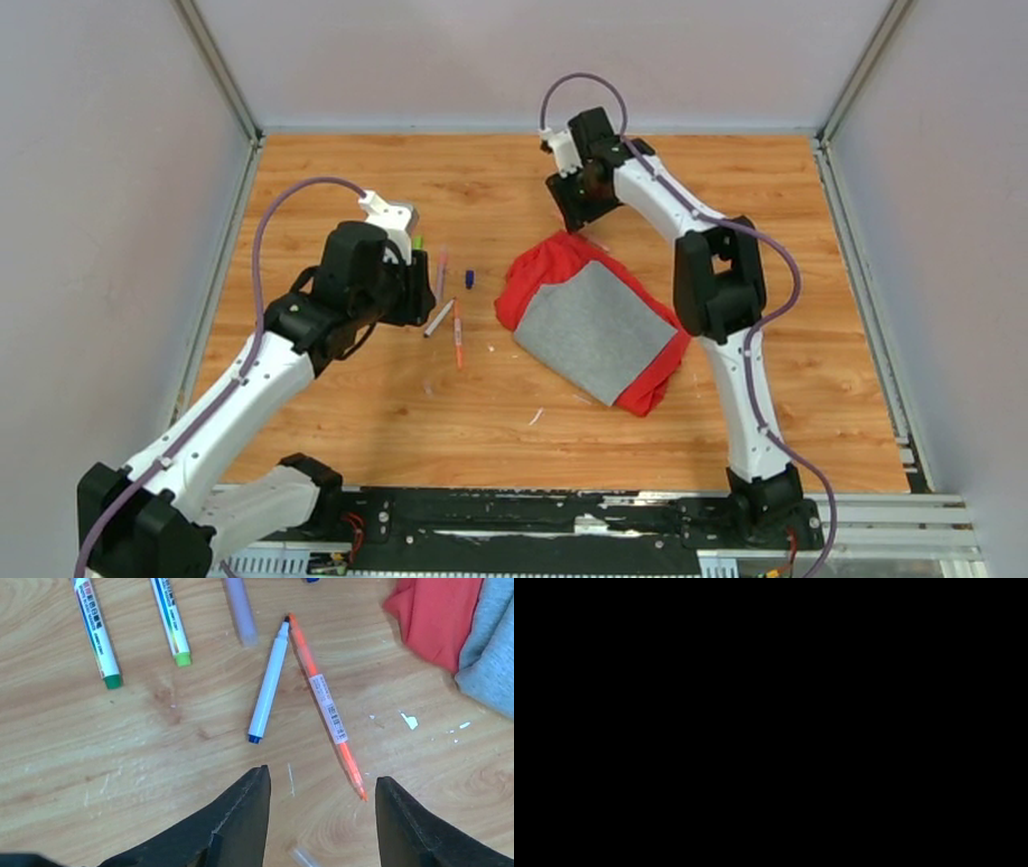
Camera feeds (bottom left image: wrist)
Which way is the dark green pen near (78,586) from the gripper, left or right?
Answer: left
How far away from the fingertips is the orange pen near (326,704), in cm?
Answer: about 14.8 centimeters
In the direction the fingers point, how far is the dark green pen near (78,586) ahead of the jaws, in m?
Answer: about 0.151 meters
